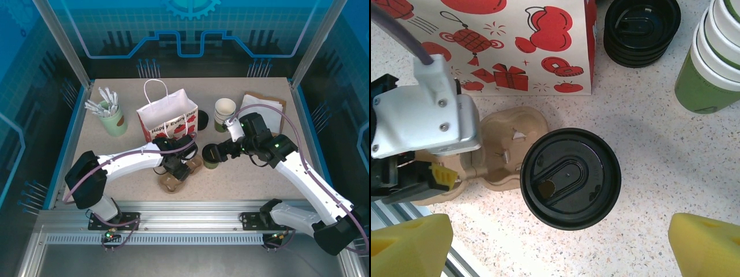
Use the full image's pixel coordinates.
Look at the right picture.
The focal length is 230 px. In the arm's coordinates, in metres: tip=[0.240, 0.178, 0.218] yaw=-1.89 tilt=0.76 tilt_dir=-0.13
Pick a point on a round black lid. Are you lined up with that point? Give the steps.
Round black lid: pixel (571, 178)
Where the gripper would land if lowered straight down: (579, 216)
Offset right in the picture ≈ -0.006 m
Offset up in the picture ≈ 0.031 m
Picture right, in the arm's axes = (cos(yaw), sin(yaw)) = (cos(-1.89), sin(-1.89)) = (-0.314, -0.949)
Picture up, in the arm's axes = (-sin(yaw), cos(yaw)) = (0.949, -0.314)
Move = offset right × picture right + offset up × picture up = -0.006 × (-0.314, -0.949) + 0.031 × (0.949, -0.314) = (0.031, -0.004) m
Target = tip + move = (0.240, 0.178) + (0.031, -0.004) = (0.271, 0.174) m
Length of the move = √(0.031² + (-0.004)²) = 0.031 m
Lined up (within 0.02 m)? 0.031 ≥ 0.02, so no
